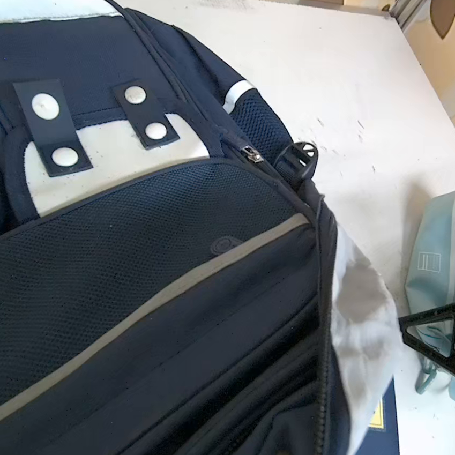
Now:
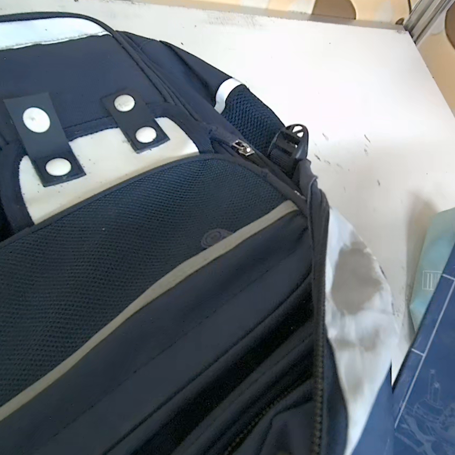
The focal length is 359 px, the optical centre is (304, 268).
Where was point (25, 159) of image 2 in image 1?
[31, 146]
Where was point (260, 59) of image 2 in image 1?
[252, 43]
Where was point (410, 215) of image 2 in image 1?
[406, 200]
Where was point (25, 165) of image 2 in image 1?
[31, 152]
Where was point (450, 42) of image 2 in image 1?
[435, 29]
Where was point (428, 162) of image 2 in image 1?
[419, 148]
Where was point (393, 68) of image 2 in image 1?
[382, 54]
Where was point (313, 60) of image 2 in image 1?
[304, 45]
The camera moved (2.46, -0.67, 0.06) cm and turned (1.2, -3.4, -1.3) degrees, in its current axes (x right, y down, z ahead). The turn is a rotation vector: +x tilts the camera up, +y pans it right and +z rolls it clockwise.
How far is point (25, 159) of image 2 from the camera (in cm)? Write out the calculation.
Match in image 1: (31, 146)
Lens distortion: small, but non-square pixels can throw off triangulation
Depth: about 23.4 cm
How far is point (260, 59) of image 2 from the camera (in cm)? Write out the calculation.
Match in image 1: (252, 43)
Lens distortion: small, but non-square pixels can throw off triangulation
Depth: about 46.3 cm
